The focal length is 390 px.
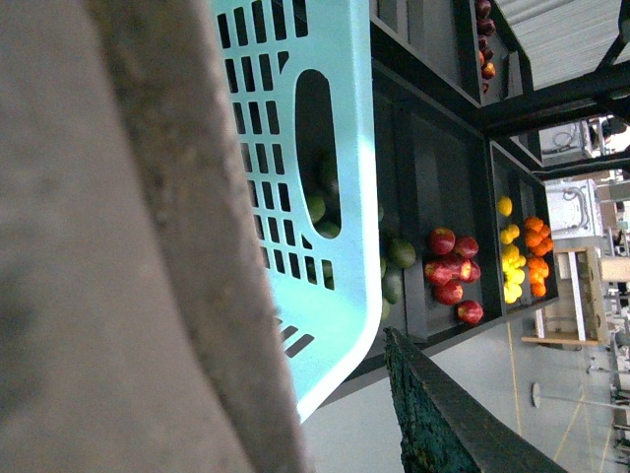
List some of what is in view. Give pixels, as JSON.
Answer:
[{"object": "blurred grey-brown bar", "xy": [128, 245]}]

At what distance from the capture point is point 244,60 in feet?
0.846

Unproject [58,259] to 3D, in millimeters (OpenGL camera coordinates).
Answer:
(-63, -4, -96)

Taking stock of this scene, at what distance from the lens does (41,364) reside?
9.0 centimetres

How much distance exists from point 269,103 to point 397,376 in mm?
217

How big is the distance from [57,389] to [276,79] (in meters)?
0.208

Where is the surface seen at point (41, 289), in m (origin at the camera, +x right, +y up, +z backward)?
(-0.064, -0.011, -0.092)

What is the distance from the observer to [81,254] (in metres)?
0.101

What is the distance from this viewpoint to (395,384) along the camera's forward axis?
9.0cm

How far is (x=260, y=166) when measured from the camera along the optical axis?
283 millimetres

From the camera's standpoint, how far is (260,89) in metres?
0.254

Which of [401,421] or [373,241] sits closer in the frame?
[401,421]

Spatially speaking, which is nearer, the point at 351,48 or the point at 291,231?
the point at 351,48

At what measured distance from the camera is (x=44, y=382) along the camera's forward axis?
3.52 inches

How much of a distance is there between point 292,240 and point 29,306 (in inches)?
8.07

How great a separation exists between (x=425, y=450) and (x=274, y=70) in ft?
0.745

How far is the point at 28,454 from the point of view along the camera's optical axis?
8.5 cm
